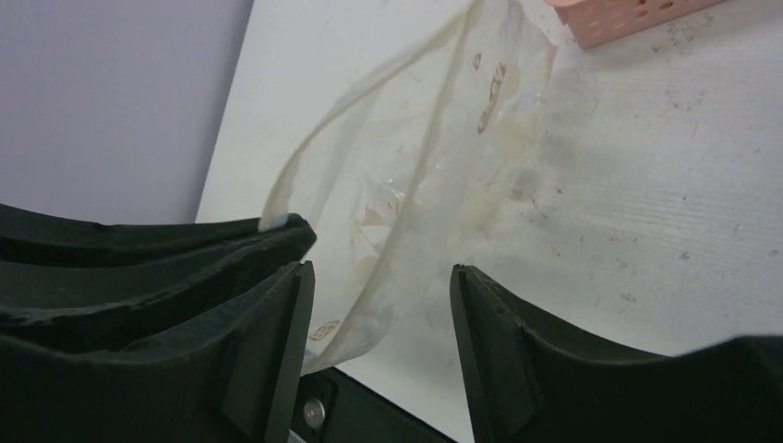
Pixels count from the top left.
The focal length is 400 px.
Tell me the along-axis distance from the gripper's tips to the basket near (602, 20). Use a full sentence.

Ignoring sideways offset, the basket is ahead of the fingertips along the gripper's pointing direction by 20.7 cm.

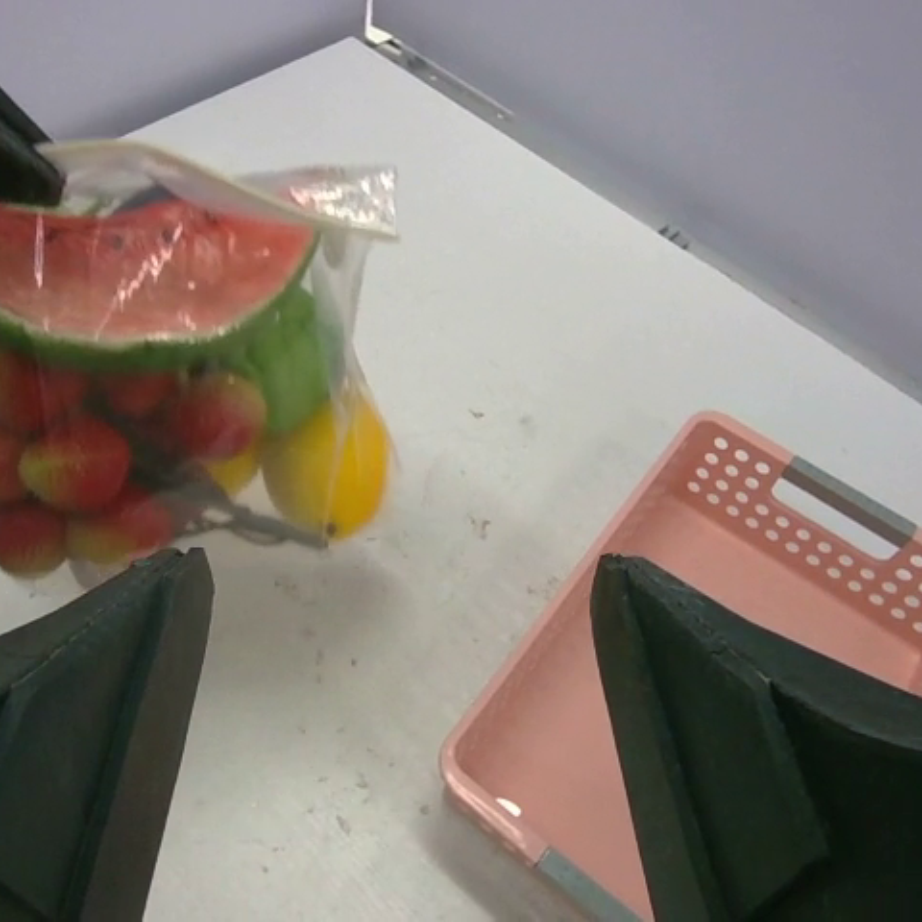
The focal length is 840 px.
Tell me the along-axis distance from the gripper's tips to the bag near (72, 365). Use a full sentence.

Ignoring sideways offset, the bag is ahead of the fingertips along the gripper's pointing direction by 12.9 cm.

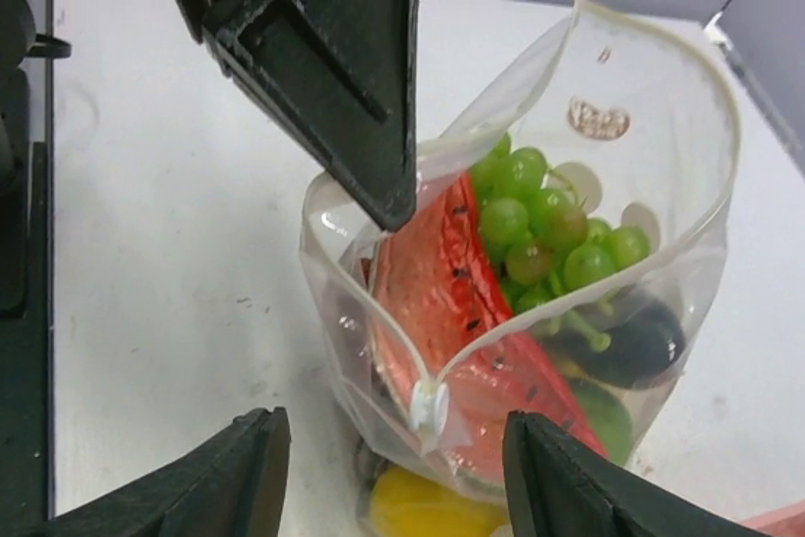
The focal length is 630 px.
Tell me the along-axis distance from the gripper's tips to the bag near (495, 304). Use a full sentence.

Ignoring sideways offset, the bag near (495, 304) is ahead of the fingertips along the gripper's pointing direction by 9.0 cm.

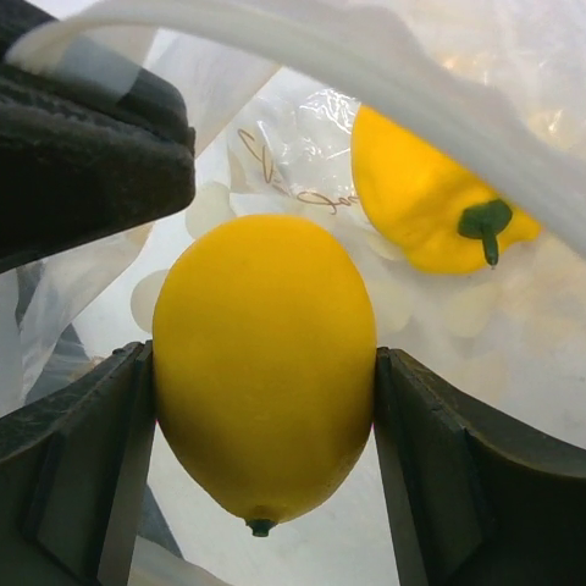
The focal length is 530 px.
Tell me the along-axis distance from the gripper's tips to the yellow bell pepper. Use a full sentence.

Ignoring sideways offset, the yellow bell pepper is ahead of the fingertips along the gripper's pointing direction by 6.8 cm.

